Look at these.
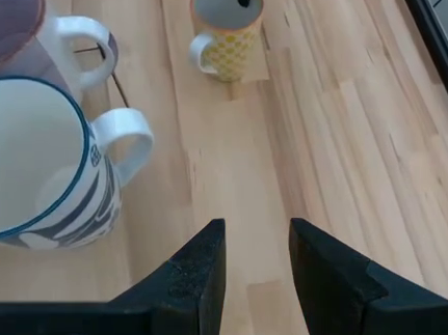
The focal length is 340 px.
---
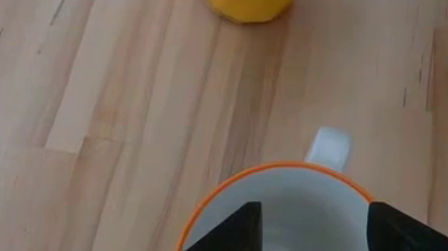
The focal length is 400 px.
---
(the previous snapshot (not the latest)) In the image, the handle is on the left.
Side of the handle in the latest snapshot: right.
